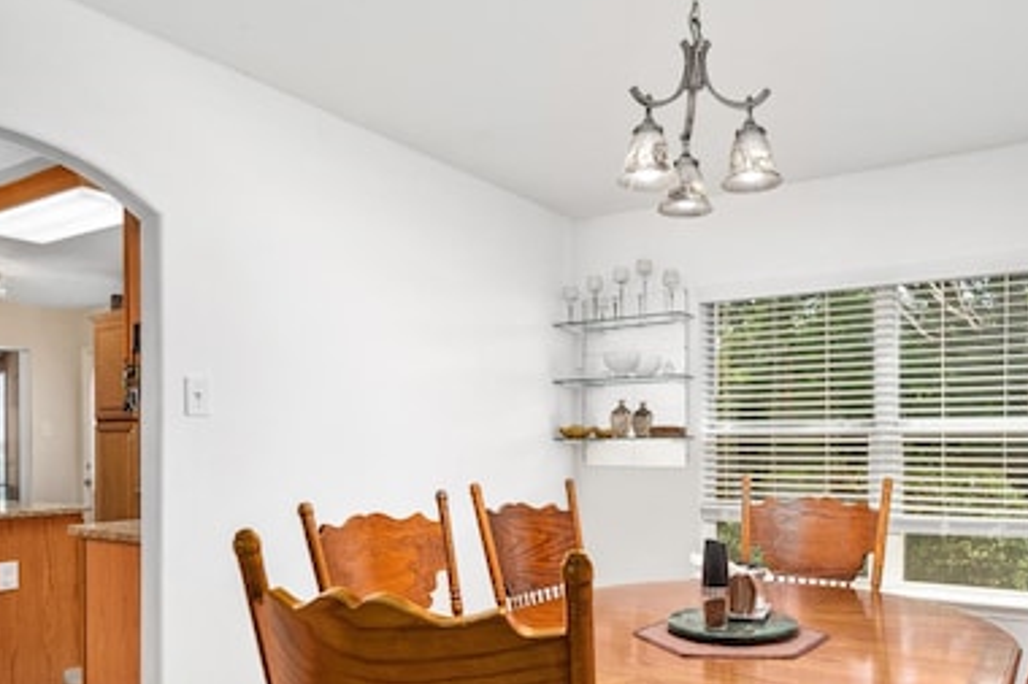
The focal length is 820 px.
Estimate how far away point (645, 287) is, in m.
4.459
